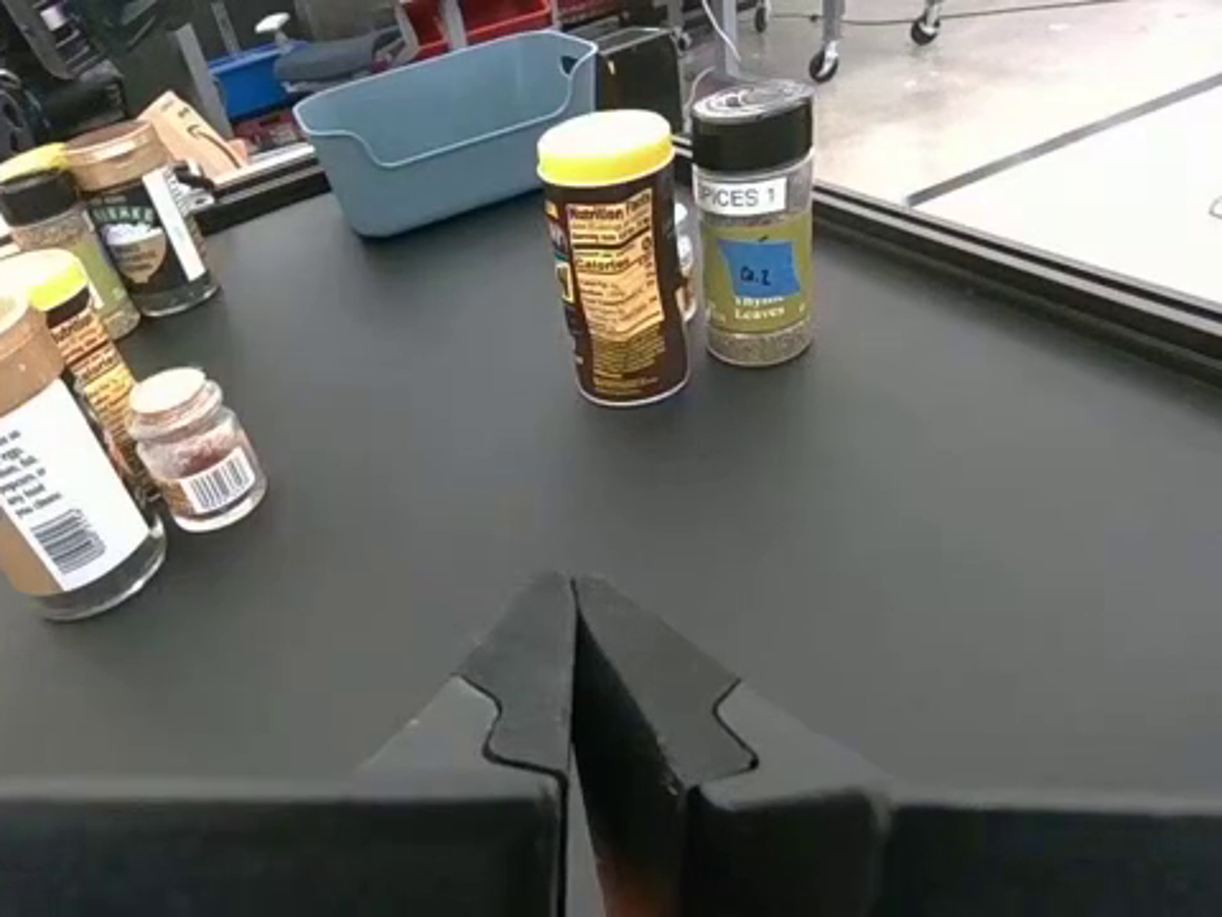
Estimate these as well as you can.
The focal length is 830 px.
[request] Ranking the objects by how close they appear to the image's bottom edge, closest first, does the small jar @ (x=197, y=454) rank above the yellow-lidded spice jar @ (x=609, y=149)?
[reply] Yes
[request] Dragging a cursor across the photo from the left edge to the right edge, which would it pass first, the small jar @ (x=197, y=454) or the dark-lidded spice jar @ (x=752, y=118)?
[reply] The small jar
[request] Leave the leftmost of the two items and take the other. Which one gets taken, the dark-lidded spice jar @ (x=752, y=118) or the small jar @ (x=197, y=454)?
[reply] The dark-lidded spice jar
[request] Reading the photo row by row from the bottom, which of the yellow-lidded spice jar @ (x=609, y=149) or the small jar @ (x=197, y=454) would you reach first?
[reply] The small jar
